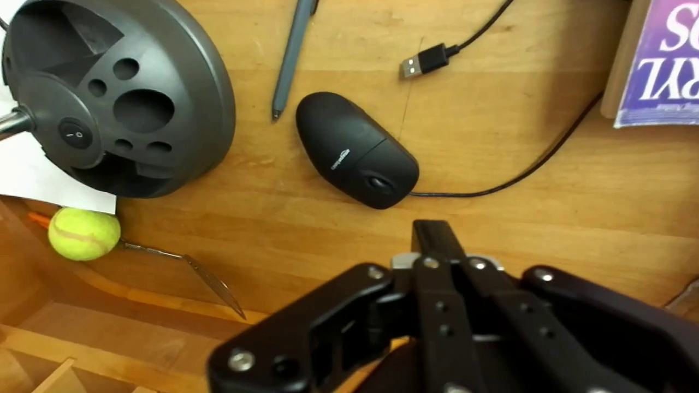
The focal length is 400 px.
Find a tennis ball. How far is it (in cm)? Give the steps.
Location: (84, 233)
Opposite edges: (79, 261), (87, 210)
Apparent span = √((87 - 79)² + (261 - 210)²) = 52 px
Physical span ≈ 5.4 cm
Distance from the camera = focal length × physical span / apparent span = 400 × 5.4 / 52 = 41.5 cm
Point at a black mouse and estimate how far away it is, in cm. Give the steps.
Location: (349, 147)
Opposite edges: (299, 104), (403, 198)
Apparent span = √((403 - 299)² + (198 - 104)²) = 140 px
Physical span ≈ 10.5 cm
Distance from the camera = focal length × physical span / apparent span = 400 × 10.5 / 140 = 30.0 cm
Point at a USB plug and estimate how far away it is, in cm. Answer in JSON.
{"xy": [426, 61], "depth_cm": 25.9}
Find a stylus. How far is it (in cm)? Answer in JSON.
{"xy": [292, 60], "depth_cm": 28.9}
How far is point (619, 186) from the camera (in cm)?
27.3
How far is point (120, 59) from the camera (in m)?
0.260
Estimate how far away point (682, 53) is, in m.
0.190
